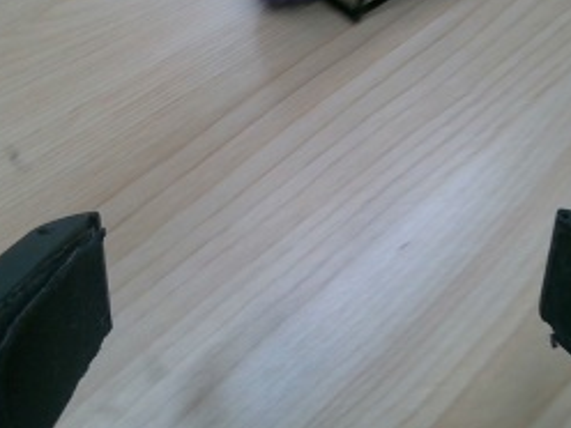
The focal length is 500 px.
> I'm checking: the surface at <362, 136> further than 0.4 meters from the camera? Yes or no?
no
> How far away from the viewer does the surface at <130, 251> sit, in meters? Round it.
It's 0.17 meters away.
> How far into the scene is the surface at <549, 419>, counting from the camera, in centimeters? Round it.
It's about 14 centimeters away.
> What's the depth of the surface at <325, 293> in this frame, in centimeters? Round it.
Looks like 16 centimeters.
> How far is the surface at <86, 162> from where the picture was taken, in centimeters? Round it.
18 centimeters, roughly.
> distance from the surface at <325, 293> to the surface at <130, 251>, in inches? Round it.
Around 3 inches, point to point.
